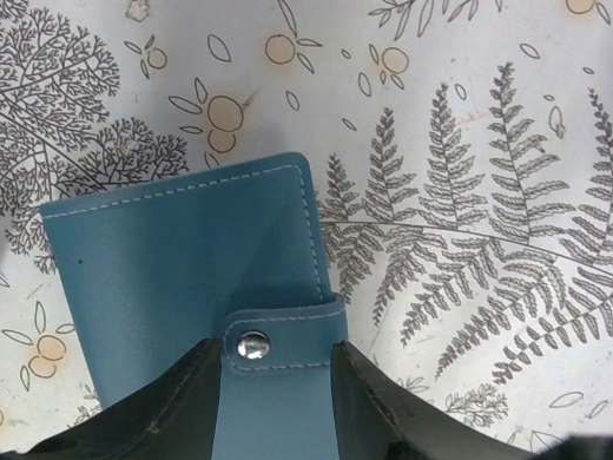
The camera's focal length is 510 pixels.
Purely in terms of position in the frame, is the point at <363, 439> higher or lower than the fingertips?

Lower.

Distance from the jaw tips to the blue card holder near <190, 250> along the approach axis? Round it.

2 centimeters.

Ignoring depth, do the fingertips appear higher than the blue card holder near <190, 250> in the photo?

No.

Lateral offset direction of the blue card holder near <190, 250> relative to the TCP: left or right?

Left.

